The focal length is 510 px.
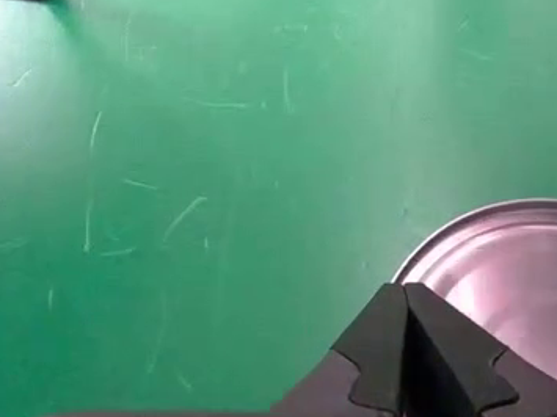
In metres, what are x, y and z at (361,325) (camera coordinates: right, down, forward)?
(0.014, 0.019, 0.081)

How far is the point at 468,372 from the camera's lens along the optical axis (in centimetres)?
6.4

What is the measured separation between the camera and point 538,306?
99 millimetres

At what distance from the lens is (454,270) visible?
0.341ft

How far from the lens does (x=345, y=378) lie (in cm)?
6.5

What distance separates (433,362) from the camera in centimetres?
7.4

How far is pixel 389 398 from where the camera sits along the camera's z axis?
2.33 inches

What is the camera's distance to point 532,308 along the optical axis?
99 mm

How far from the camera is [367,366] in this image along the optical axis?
6.8cm

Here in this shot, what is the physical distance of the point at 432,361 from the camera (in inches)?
2.94
